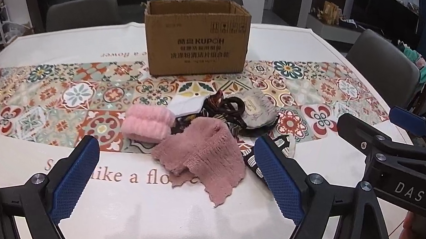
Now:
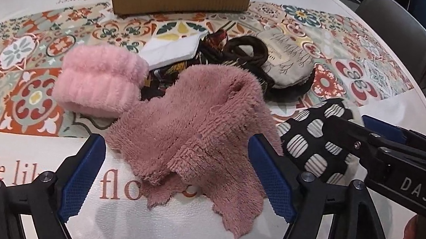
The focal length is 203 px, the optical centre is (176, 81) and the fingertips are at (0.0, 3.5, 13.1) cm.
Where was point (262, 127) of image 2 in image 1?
[229, 149]
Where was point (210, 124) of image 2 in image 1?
[203, 146]
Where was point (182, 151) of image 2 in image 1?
[190, 157]
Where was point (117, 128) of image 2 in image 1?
[159, 147]
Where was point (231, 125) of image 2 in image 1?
[212, 146]
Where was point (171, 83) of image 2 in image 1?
[186, 125]
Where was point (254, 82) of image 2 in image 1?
[225, 127]
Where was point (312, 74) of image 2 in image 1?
[276, 119]
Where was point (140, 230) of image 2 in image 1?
[166, 199]
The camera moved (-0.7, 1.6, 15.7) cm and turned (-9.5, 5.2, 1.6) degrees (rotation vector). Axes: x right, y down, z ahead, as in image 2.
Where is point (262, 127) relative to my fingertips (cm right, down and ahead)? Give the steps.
In image 1: (229, 149)
Lens distortion: small
Corrected for the turn = (229, 149) rotated by (9.5, -5.2, -1.6) degrees = (209, 111)
Shift in x = 209 - 262 = -53 px
Pixels from centre = 209 - 176 = 33 px
Depth = (focal length * move right - pixels from centre * move ahead) / shift = (203 * (-0.7) - 33 * 15.7) / (-53) = (-142.1 - 518.1) / (-53) = -660.2 / (-53) = 12.5 cm
Right of the camera: about 5.8 cm
Down from the camera: about 3.1 cm
Offset = (right, down, depth) - fingertips = (5.8, 3.1, 12.5) - (0.0, 3.5, 13.1) = (5.8, -0.4, -0.6) cm
Would the fingertips close on that exact spot? no
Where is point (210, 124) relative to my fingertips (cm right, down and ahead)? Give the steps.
In image 1: (203, 146)
Lens distortion: small
Corrected for the turn = (203, 146) rotated by (9.5, -5.2, -1.6) degrees = (185, 110)
Shift in x = 185 - 210 = -25 px
Pixels from centre = 185 - 176 = 9 px
Depth = (focal length * move right - pixels from centre * move ahead) / shift = (203 * (-0.7) - 9 * 15.7) / (-25) = (-142.1 - 141.3) / (-25) = -283.4 / (-25) = 11.3 cm
Right of the camera: about 2.0 cm
Down from the camera: about 2.5 cm
Offset = (right, down, depth) - fingertips = (2.0, 2.5, 11.3) - (0.0, 3.5, 13.1) = (2.0, -1.0, -1.8) cm
Would the fingertips close on that exact spot? maybe
